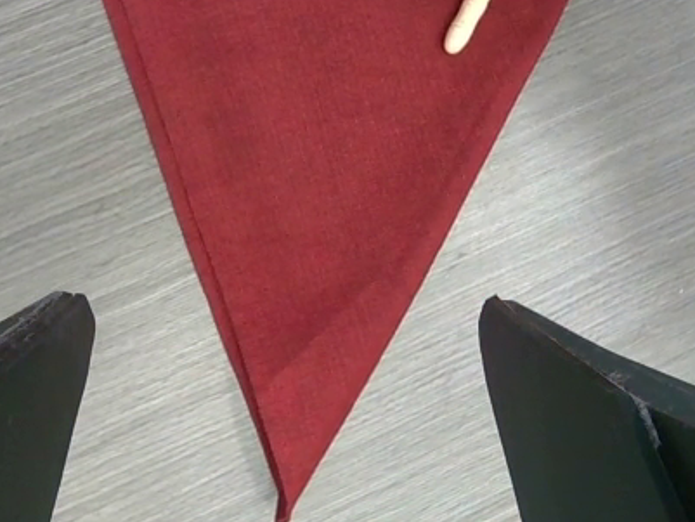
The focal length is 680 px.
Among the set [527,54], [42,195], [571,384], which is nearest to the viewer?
[571,384]

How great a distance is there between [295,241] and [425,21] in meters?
0.133

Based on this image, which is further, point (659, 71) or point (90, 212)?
point (659, 71)

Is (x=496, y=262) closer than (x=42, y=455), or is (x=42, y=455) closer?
(x=42, y=455)

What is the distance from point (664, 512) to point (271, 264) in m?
0.279

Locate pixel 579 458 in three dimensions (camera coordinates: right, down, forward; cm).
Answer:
(3.4, 2.9, 10.3)

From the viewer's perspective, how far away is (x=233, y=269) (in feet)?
1.130

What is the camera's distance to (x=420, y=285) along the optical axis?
36.5 centimetres

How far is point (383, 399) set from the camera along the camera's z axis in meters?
0.377

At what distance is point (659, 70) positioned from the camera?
388 millimetres

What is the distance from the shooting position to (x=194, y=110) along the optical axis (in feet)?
1.085

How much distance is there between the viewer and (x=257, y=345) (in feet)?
1.140

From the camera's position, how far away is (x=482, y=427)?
39.2cm

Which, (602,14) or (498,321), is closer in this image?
(498,321)

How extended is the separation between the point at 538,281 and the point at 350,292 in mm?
109

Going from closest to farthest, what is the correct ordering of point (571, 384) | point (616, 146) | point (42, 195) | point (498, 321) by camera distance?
point (571, 384) < point (498, 321) < point (42, 195) < point (616, 146)

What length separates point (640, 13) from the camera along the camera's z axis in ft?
1.250

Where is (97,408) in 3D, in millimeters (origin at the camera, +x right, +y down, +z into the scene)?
(-127, 75, 342)

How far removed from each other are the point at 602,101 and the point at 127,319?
0.282 m

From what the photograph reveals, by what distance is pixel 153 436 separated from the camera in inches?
13.78

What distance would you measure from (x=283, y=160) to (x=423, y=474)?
0.190 m

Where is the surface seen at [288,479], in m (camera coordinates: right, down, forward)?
(-0.031, 0.114, 0.360)

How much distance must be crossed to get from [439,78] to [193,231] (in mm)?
150
